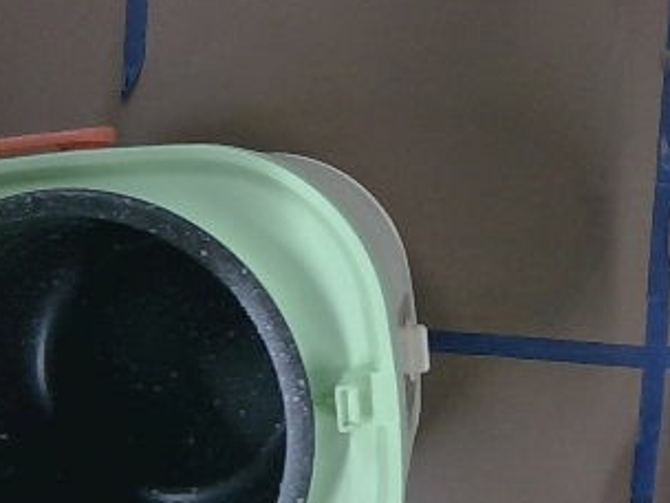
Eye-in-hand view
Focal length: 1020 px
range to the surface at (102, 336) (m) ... 0.422
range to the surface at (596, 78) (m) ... 0.440
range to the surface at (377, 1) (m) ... 0.453
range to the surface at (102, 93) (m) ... 0.478
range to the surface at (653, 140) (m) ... 0.438
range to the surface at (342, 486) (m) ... 0.304
